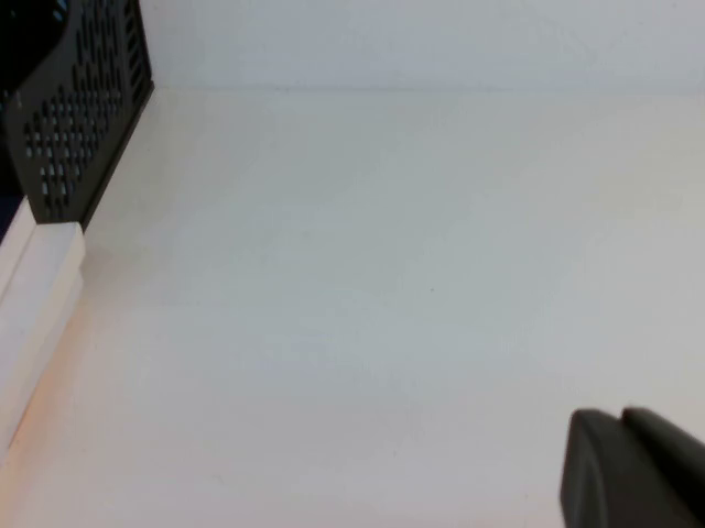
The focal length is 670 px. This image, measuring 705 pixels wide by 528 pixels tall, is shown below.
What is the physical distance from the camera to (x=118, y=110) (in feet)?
1.580

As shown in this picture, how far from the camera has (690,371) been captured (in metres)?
0.342

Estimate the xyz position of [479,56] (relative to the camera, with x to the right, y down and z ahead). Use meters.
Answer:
(0.108, -0.186, 0.562)

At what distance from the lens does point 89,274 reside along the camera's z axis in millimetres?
383

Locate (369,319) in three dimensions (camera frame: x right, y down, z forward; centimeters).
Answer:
(1.0, 2.2, 36.2)

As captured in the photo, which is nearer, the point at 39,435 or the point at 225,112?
the point at 39,435

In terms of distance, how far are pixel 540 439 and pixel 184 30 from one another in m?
0.428

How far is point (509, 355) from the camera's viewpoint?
1.136ft

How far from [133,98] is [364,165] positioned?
190mm

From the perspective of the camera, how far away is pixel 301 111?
0.537 m

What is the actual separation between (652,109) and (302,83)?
0.955 feet

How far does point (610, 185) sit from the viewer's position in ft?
1.533

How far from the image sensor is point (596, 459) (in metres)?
0.099

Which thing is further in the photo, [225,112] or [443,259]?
[225,112]

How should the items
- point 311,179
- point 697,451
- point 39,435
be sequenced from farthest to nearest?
point 311,179 → point 39,435 → point 697,451

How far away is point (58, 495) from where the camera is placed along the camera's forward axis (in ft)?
0.919

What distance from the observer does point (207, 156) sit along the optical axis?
482 millimetres

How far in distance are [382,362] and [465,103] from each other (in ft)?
0.969

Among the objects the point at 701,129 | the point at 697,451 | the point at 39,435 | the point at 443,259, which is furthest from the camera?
the point at 701,129

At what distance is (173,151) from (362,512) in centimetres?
31.1

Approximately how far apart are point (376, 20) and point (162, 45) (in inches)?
6.96

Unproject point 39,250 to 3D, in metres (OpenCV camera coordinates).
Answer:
(-0.150, -0.014, 0.325)

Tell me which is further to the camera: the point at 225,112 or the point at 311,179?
the point at 225,112
